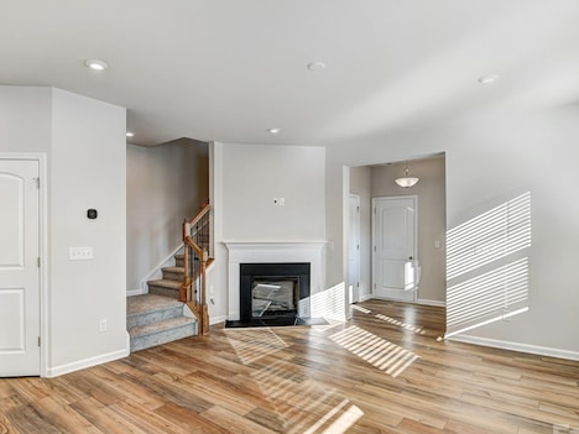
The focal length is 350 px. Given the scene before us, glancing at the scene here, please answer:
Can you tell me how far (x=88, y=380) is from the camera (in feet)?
10.5

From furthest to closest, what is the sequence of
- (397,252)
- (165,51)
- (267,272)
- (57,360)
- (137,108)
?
(397,252)
(267,272)
(137,108)
(57,360)
(165,51)

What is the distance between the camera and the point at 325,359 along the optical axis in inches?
148

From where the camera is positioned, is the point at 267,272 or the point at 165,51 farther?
the point at 267,272

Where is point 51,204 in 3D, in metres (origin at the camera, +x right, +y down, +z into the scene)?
(-2.30, -0.11, 3.37)

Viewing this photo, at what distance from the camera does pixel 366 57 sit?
2802 mm

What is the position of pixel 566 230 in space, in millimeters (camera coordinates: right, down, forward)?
(2952, 154, 3799)

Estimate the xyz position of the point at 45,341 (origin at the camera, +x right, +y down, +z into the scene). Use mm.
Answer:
(-2343, 1202, 3281)

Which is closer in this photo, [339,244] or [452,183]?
[452,183]

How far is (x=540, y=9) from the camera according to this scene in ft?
7.26

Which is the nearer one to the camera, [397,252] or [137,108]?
[137,108]

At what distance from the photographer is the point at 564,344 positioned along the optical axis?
12.3 feet

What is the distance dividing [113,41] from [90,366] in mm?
3042

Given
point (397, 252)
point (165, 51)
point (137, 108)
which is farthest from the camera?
point (397, 252)

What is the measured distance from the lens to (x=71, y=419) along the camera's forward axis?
8.20ft

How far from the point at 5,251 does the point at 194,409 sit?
2377mm

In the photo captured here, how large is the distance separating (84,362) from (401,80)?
4102 mm

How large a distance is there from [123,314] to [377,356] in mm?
2861

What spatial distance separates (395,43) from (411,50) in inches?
6.5

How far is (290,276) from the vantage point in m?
5.48

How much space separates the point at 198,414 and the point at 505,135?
4.33 m

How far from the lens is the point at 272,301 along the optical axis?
5.60 meters

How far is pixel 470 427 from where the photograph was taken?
7.94 feet
